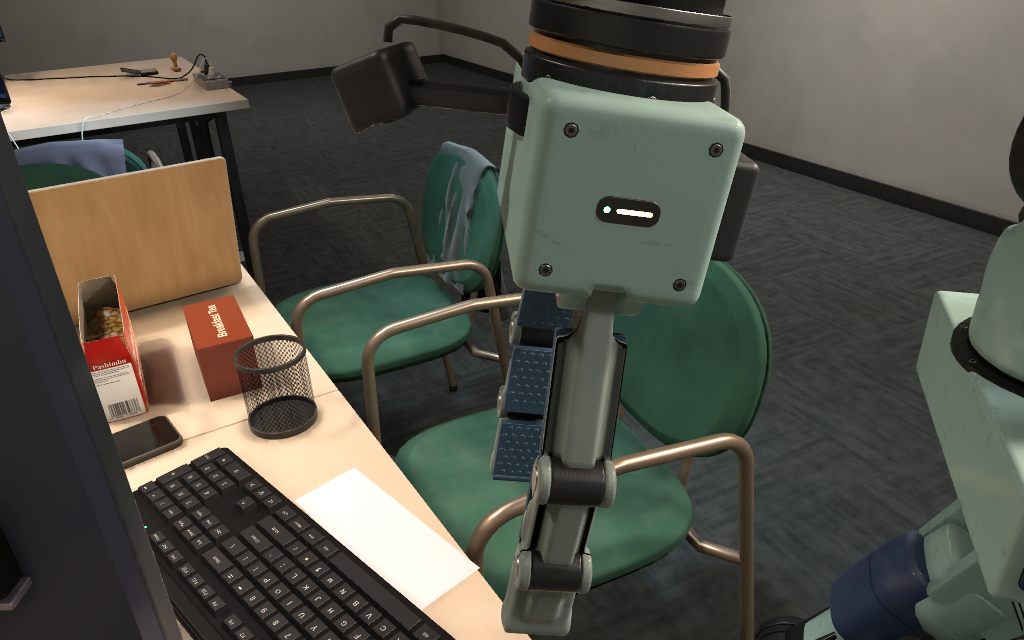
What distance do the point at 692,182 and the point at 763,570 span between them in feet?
5.31

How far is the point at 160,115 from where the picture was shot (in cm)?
259.8

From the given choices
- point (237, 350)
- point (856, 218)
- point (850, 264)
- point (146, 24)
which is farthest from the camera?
point (146, 24)

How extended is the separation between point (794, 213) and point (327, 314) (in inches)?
102.26

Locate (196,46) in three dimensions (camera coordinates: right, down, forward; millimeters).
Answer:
(-2883, -2500, 6852)

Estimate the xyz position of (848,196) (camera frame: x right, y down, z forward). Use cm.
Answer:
(169.6, -62.2, 377.8)

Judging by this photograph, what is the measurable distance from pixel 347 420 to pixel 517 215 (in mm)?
728

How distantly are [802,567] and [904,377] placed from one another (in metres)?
0.94

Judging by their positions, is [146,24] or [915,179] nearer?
[915,179]

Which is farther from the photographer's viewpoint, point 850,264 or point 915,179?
point 915,179

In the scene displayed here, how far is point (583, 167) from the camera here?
0.694ft

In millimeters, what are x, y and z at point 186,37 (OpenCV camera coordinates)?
(-2946, -2557, 6786)

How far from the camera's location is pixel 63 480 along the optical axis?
0.923 ft

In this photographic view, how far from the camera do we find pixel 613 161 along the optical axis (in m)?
0.21

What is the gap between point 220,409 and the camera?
0.94 m

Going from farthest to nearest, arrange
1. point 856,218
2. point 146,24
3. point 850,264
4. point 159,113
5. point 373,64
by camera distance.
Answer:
point 146,24 > point 856,218 > point 850,264 > point 159,113 > point 373,64

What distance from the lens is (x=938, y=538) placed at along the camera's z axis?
78.5 cm

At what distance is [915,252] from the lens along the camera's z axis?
10.279ft

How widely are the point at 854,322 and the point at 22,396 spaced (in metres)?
2.72

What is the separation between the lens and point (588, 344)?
0.786 feet

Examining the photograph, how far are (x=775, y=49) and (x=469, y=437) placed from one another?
3559 mm

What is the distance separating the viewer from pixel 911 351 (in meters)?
2.43

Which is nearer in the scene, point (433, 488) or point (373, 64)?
point (373, 64)
